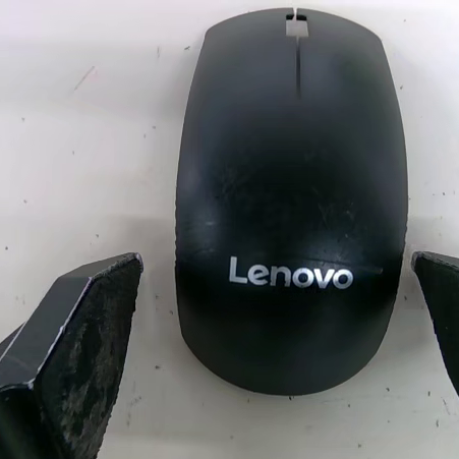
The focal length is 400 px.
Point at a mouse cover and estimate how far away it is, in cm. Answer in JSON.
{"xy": [289, 194], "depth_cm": 8.7}
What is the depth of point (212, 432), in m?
0.096
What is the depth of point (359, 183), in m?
0.090
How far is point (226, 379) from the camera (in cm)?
9.4
